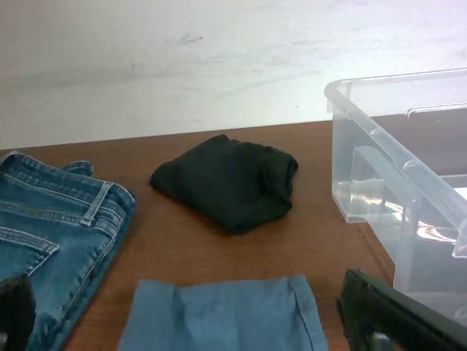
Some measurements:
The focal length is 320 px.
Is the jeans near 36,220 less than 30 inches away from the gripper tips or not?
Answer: yes
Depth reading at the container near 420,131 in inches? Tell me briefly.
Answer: The depth is 14 inches.
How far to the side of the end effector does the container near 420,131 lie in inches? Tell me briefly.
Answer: Probably 11 inches right.
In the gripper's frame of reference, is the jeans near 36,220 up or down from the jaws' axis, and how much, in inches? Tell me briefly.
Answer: You'd move 5 inches down.
